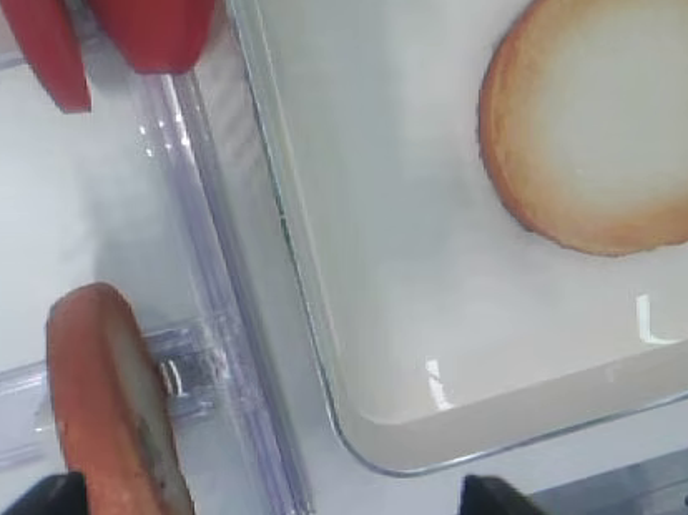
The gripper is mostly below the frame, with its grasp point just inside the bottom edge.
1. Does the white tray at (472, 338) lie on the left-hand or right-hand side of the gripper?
right
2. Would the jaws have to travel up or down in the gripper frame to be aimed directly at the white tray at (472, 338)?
down
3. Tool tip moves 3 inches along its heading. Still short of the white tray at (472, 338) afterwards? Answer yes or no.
yes
